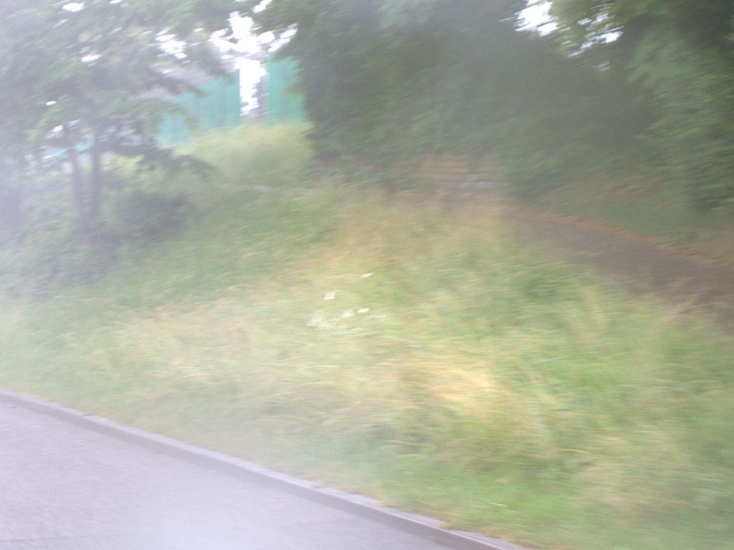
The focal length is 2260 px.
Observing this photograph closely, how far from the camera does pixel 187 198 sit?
30.8 metres

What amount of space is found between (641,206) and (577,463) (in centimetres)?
1505

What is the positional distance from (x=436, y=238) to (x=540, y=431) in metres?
6.92

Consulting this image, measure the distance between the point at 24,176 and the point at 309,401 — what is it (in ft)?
73.2

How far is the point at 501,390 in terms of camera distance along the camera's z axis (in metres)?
12.4

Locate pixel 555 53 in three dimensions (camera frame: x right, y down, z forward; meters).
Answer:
(2.56, -3.00, 30.94)

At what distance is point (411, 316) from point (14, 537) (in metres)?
6.05

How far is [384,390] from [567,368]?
5.23ft

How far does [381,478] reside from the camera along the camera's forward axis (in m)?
12.3

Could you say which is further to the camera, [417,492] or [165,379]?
[165,379]

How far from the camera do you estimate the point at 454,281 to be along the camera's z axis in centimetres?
1793

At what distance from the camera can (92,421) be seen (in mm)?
17427

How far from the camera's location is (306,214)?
88.2ft

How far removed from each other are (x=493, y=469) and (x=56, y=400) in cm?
836

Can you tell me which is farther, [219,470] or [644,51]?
[644,51]

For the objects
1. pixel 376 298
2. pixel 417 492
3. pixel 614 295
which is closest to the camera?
pixel 417 492

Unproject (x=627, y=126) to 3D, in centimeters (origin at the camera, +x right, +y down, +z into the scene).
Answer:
(343, -194, 2997)

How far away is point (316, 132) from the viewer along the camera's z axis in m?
43.7

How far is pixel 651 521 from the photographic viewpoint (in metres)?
9.88

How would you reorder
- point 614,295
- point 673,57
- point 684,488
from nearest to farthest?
point 684,488 < point 614,295 < point 673,57

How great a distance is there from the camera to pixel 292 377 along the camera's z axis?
15.3 m

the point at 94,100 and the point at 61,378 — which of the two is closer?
the point at 61,378

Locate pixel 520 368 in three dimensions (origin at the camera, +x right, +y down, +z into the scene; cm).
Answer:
(87, 53, 1289)
